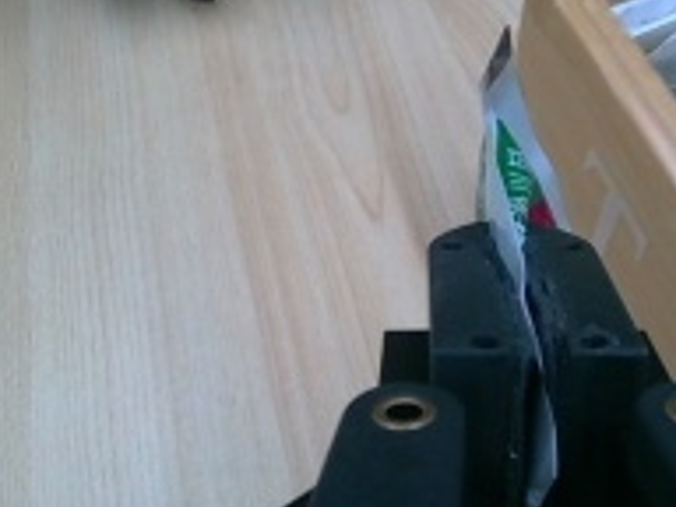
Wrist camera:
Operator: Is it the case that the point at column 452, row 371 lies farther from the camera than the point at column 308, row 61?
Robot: no
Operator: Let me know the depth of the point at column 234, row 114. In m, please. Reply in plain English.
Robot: The point at column 234, row 114 appears at a camera distance of 0.272 m.
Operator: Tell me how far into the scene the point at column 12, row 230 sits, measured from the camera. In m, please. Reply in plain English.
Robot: The camera sees the point at column 12, row 230 at a depth of 0.248 m.
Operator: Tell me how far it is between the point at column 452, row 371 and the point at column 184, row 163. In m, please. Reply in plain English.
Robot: The point at column 184, row 163 lies at a distance from the point at column 452, row 371 of about 0.198 m.
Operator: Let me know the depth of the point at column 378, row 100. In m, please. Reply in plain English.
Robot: Along the camera's viewing axis, the point at column 378, row 100 is 0.272 m out.
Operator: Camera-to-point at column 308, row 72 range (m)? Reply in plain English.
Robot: The point at column 308, row 72 sits 0.283 m from the camera.
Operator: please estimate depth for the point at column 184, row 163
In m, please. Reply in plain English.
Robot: Along the camera's viewing axis, the point at column 184, row 163 is 0.260 m out.
